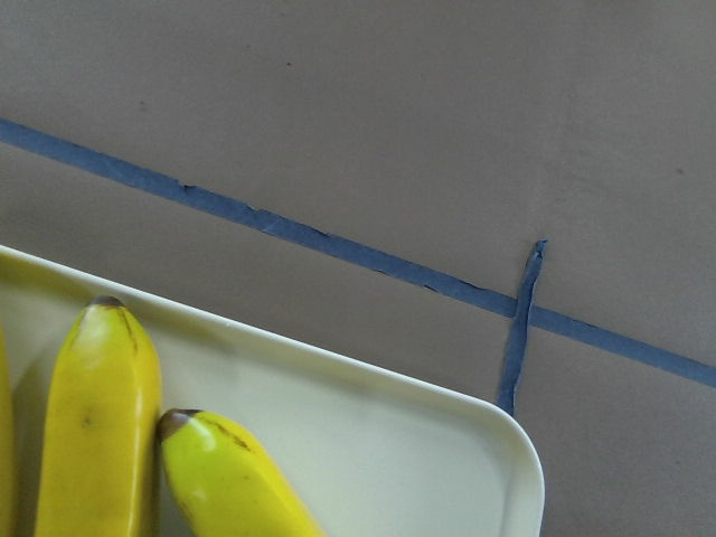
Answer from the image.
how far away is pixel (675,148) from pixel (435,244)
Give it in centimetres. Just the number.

16.2

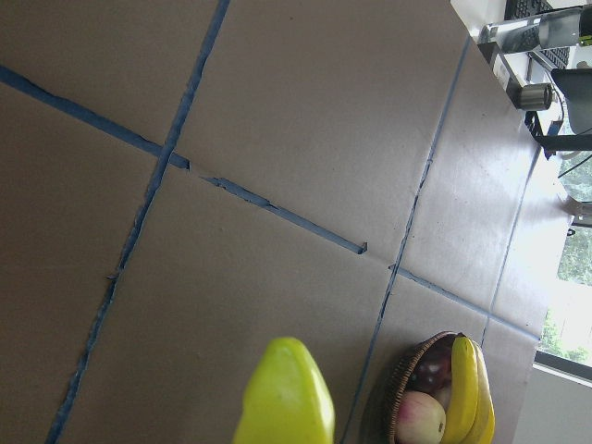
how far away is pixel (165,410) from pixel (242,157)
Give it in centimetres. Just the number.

25.0

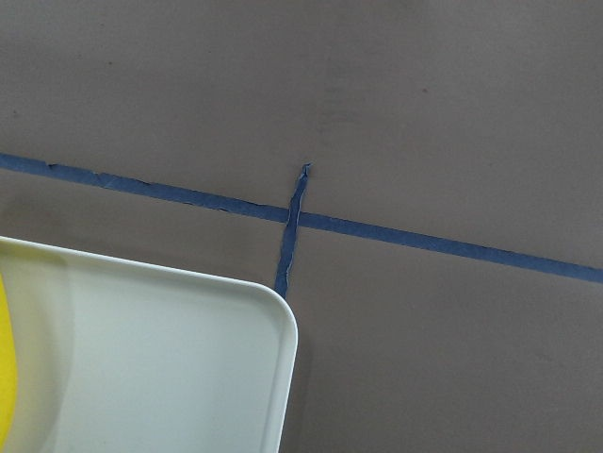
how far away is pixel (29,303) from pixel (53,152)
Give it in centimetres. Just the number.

10.0

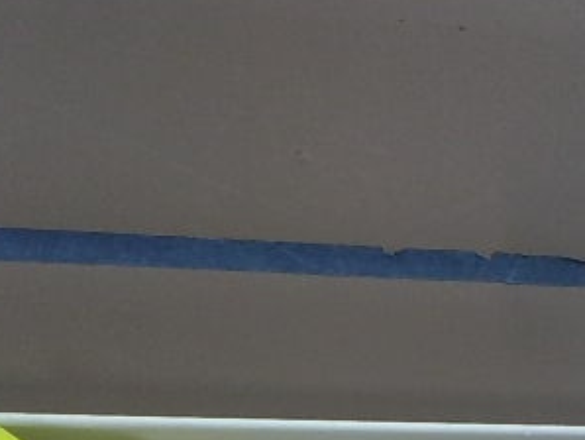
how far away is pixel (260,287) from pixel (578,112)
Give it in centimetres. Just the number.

12.4

